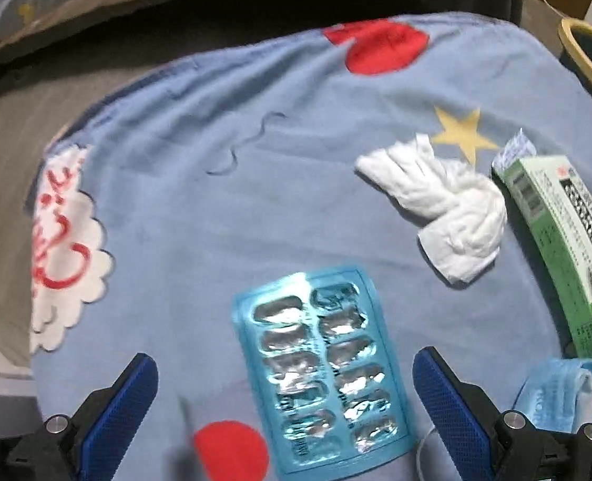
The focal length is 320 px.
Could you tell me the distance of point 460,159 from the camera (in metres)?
0.183

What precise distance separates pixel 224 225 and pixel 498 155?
0.176 metres

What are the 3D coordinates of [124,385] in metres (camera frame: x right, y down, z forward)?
(-0.051, 0.042, 0.079)

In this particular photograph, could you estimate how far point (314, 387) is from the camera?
134 millimetres

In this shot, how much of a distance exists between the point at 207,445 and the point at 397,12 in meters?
0.825

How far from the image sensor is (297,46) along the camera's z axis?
213 millimetres

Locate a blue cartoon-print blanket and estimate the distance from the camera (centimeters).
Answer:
(192, 212), 17.8 centimeters

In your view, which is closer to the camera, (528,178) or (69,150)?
(528,178)

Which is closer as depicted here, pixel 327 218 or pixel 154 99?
pixel 327 218

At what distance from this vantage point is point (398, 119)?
0.196 meters

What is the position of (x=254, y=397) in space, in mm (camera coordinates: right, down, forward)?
(-19, 73, 137)

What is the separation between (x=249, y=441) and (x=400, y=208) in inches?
5.65

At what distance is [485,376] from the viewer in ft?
0.441

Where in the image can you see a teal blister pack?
[321,380]

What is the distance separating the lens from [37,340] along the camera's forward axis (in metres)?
0.144

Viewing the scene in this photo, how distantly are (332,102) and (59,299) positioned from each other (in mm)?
215

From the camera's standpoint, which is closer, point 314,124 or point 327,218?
point 327,218

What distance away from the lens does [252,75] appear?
0.674 ft

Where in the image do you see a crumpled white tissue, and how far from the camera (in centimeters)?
[439, 202], 16.1 centimeters

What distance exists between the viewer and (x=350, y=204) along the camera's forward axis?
6.92 inches
